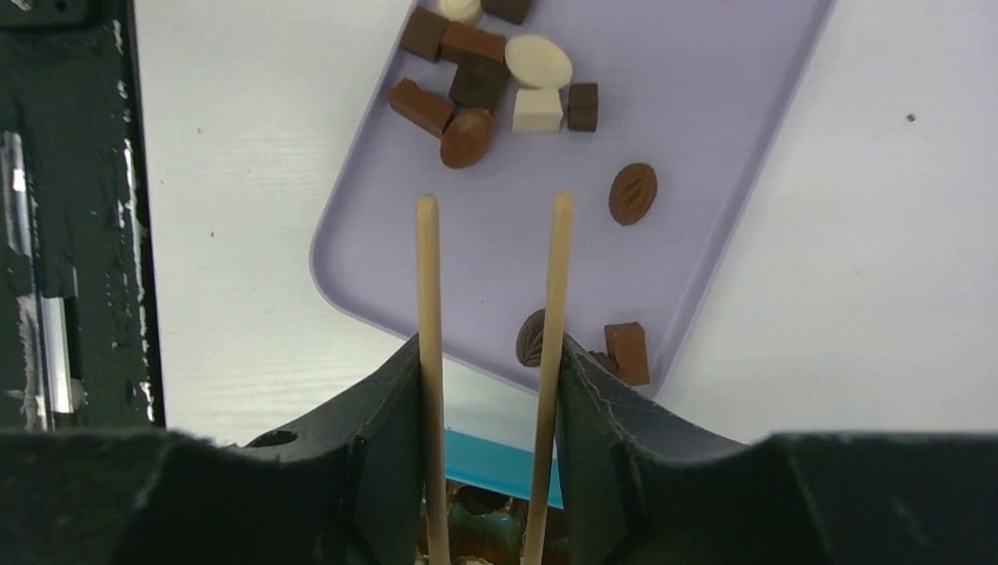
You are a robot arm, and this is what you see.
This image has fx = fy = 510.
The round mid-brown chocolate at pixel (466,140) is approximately 1.0 inches in width.
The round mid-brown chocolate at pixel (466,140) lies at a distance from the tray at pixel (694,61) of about 5.6 inches.
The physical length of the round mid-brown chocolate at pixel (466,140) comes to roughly 1.4 inches.
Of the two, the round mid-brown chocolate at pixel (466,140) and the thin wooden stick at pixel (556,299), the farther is the round mid-brown chocolate.
